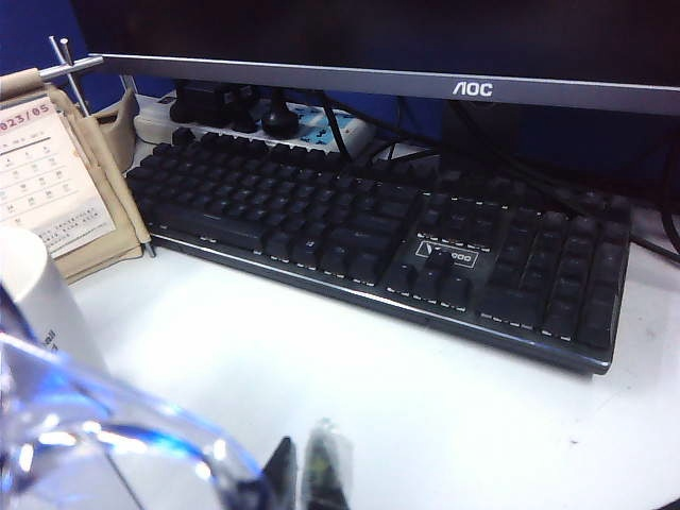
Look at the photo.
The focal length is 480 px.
Query: Which lies at the greater depth: the point at (556, 104) or the point at (373, 102)? Return JSON.
Result: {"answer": "point at (373, 102)"}
Query: Which lies at the greater depth: the point at (597, 241) or the point at (86, 146)? Return JSON.
Result: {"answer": "point at (86, 146)"}
Query: distance from camera to the point at (83, 136) in centimetres? Roughly is fine. Return JSON.
Result: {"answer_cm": 38}
